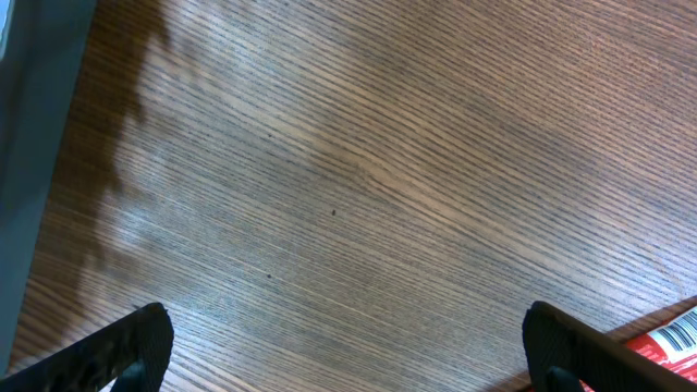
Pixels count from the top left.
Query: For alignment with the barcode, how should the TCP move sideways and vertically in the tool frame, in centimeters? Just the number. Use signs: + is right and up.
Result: +14.8, -5.2
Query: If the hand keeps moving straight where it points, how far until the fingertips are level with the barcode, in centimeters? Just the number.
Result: 4.4
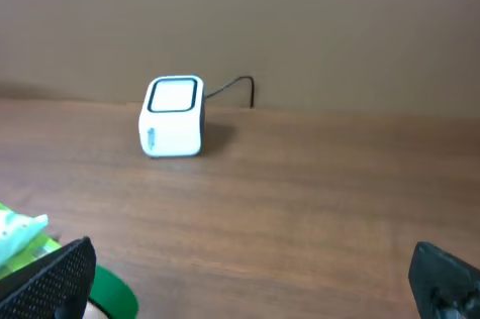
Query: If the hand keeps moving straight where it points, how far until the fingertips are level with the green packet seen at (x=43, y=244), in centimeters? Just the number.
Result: 18.2
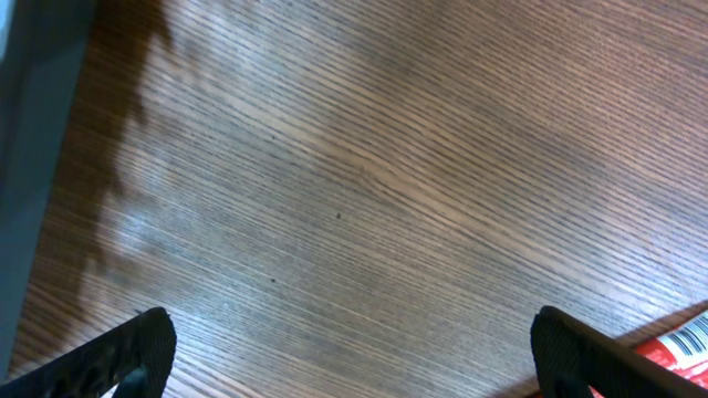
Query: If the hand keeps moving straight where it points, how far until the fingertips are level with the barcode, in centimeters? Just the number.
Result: 4.4
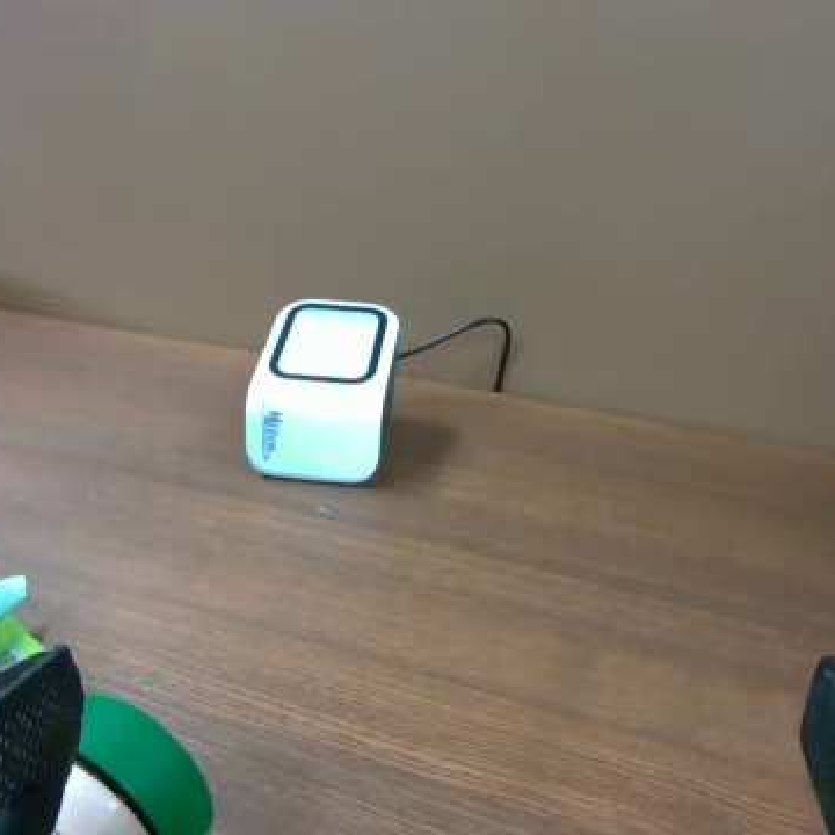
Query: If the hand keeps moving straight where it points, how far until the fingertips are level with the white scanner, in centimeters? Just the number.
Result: 36.8
